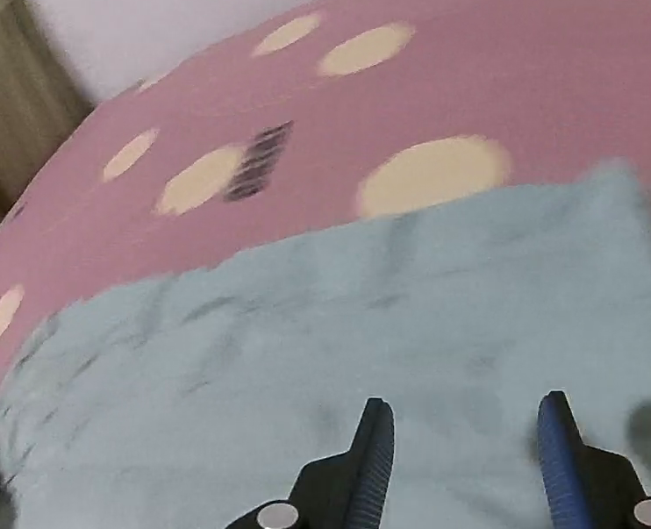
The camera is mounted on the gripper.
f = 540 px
(1) Tell me the distance between the camera and point (70, 58).
Solution: 105.1 centimeters
(2) So how far away from us is point (204, 347) in this picture?
Solution: 26.1 centimeters
(3) If I'm looking through this camera, how far away is point (352, 139)?
Solution: 41.7 centimeters
(4) Depth estimate for point (252, 157), please.
Solution: 48.7 centimeters
